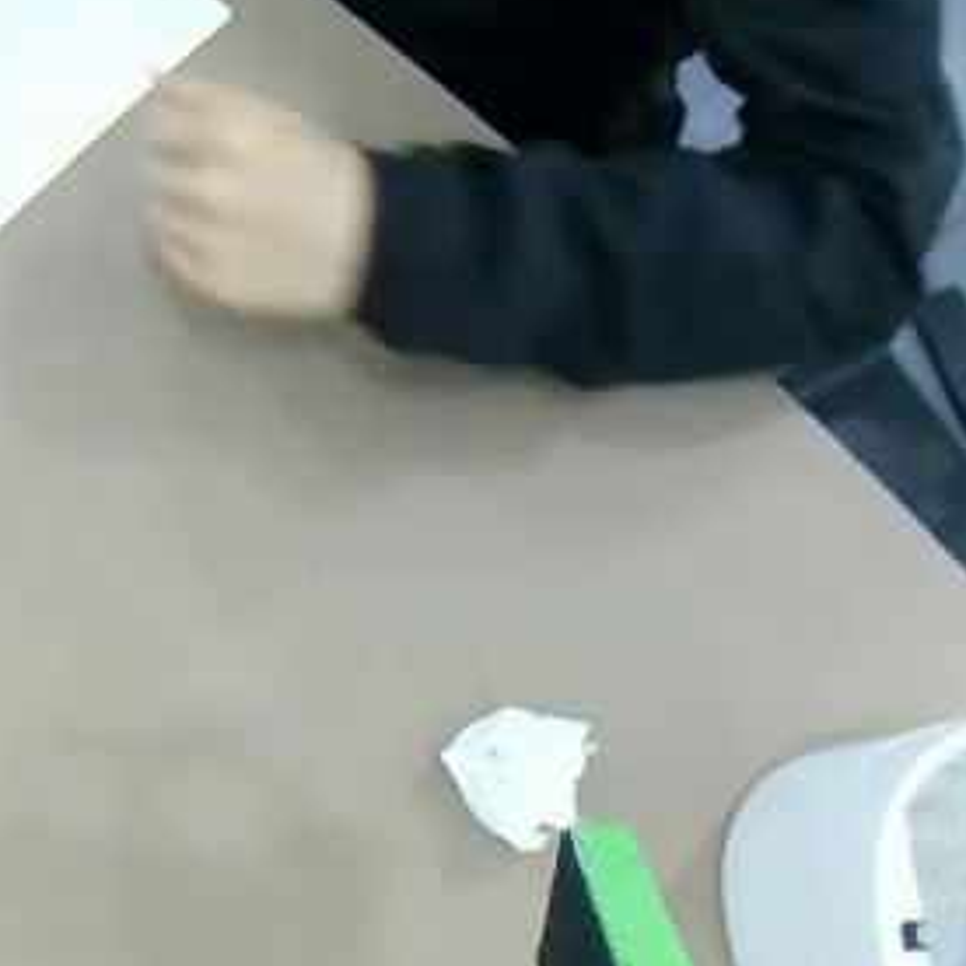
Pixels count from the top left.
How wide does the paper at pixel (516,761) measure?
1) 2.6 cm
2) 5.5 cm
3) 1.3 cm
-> 2
